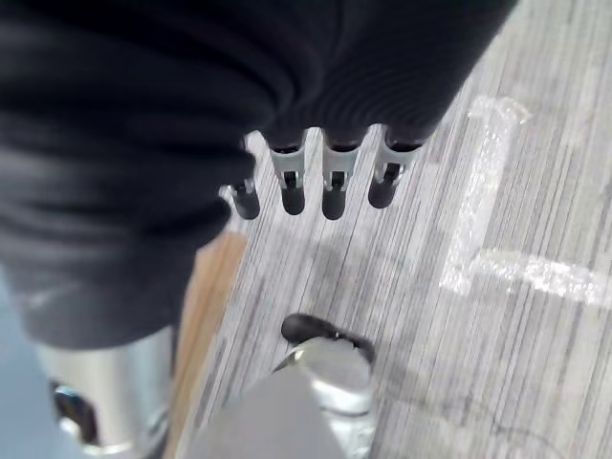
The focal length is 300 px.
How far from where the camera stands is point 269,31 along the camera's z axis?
0.051 m

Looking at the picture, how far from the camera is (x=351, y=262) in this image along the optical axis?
0.602m

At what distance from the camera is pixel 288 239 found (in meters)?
0.633

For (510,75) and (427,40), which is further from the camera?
(510,75)

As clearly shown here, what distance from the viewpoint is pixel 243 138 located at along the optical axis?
6.6 centimetres

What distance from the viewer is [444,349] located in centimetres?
54.5

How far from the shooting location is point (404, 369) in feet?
1.838

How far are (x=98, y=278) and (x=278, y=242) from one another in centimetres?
58.3

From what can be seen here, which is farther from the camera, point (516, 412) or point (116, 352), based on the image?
point (516, 412)

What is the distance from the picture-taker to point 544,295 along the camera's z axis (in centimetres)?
52.9

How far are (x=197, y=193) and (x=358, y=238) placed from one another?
0.567m

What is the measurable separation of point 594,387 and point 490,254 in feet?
0.895

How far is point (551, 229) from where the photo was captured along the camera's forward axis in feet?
1.766

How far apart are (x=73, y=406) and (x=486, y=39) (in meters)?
0.123

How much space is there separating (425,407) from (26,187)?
64.7 cm

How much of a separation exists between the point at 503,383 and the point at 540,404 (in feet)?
0.226

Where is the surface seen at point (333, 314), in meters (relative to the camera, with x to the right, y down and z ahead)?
(0.083, 0.138, 0.596)

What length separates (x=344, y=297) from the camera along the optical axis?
59.6cm

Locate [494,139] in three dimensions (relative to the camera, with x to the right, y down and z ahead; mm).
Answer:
(388, -200, 577)

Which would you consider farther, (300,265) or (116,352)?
(300,265)

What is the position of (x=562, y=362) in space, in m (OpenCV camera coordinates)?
(0.464, 0.203, 0.513)
